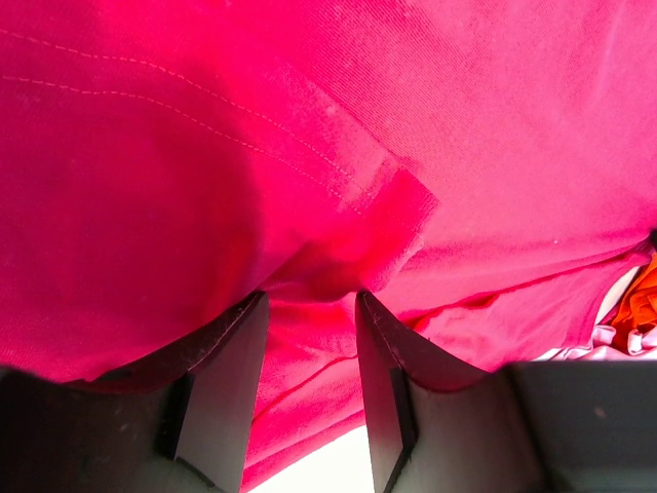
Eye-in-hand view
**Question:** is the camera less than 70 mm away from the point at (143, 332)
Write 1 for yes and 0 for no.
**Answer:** 0

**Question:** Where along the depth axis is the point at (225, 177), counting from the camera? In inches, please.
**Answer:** That's 4.9 in.

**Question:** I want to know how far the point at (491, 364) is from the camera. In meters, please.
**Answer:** Its depth is about 0.319 m.

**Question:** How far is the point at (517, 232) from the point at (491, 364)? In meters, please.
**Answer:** My estimate is 0.139 m.

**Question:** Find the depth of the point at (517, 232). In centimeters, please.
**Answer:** 22.6 cm, roughly.

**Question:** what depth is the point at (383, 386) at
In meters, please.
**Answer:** 0.091 m, roughly.

